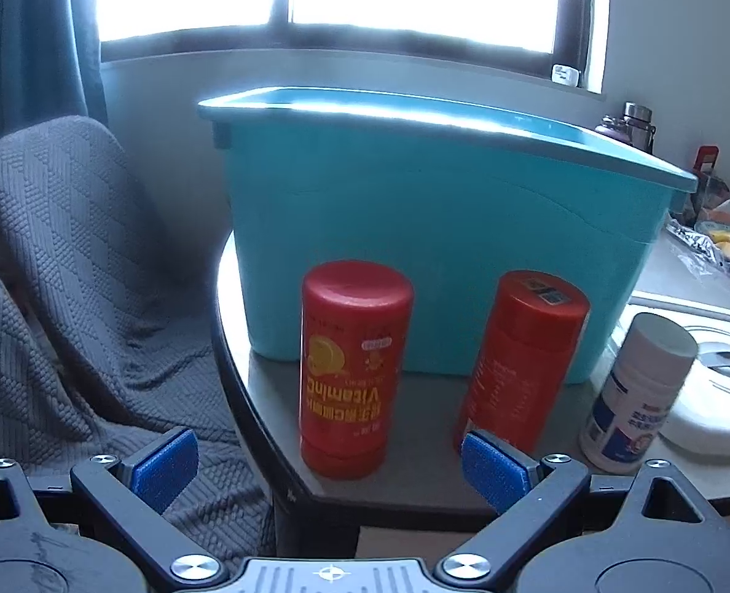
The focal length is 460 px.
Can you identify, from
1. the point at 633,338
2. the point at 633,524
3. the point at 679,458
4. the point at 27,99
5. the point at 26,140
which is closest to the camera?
the point at 633,524

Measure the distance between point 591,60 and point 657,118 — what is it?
0.207 metres

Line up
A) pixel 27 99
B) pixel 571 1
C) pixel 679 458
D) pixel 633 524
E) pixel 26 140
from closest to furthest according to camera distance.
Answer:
pixel 633 524
pixel 679 458
pixel 26 140
pixel 27 99
pixel 571 1

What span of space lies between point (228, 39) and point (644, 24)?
0.983 m

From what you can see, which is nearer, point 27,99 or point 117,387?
point 117,387

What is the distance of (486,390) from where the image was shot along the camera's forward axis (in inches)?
9.03

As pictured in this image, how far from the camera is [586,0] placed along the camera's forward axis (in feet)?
2.795

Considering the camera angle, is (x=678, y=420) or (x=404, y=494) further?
(x=678, y=420)

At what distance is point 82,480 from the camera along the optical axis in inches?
2.96

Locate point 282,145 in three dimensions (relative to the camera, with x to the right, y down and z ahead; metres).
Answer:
(-0.043, -0.082, 0.236)

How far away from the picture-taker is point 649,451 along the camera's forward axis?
0.265 meters

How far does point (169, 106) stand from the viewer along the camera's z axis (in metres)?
0.932

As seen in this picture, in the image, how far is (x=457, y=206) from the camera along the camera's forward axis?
0.821 ft

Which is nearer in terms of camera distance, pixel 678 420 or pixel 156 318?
pixel 678 420

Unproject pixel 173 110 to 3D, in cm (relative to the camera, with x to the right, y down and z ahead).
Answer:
(-43.3, -43.6, 93.6)

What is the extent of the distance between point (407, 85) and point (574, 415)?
2.673ft

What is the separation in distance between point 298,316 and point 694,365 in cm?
35.9

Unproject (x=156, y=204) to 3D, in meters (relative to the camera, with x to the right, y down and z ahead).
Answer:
(-0.504, -0.232, 1.030)

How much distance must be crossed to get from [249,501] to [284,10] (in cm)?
101.6

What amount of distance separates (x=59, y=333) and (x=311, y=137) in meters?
0.574

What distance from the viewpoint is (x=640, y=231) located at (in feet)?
0.826

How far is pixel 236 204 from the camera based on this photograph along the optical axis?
0.861 ft

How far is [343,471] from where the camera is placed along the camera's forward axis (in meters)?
0.233
